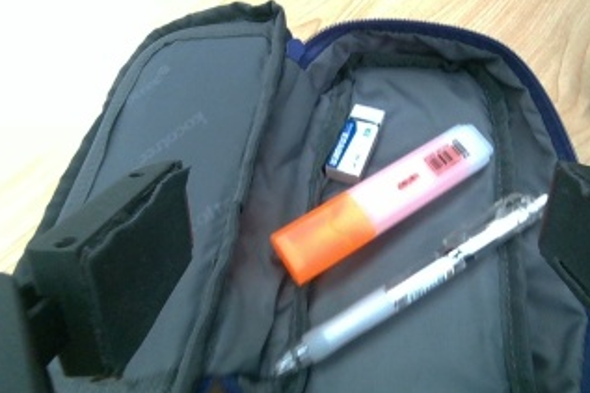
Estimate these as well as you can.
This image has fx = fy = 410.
Operator: Not the length, the width: how wide is the eraser at (356, 142)? Use millimetres.
Robot: 17 mm
Operator: Given the open grey pencil case at (179, 112) and the pen at (410, 284), return the one farther from the camera.
Robot: the open grey pencil case
Operator: What is the Euclidean distance between the pen at (410, 284) and the eraser at (356, 142)? Use millimetres.
Robot: 76 mm
Operator: Give an estimate of the distance between the pink marker at (384, 200) and the open grey pencil case at (179, 112). Use millimetres.
Robot: 109 mm
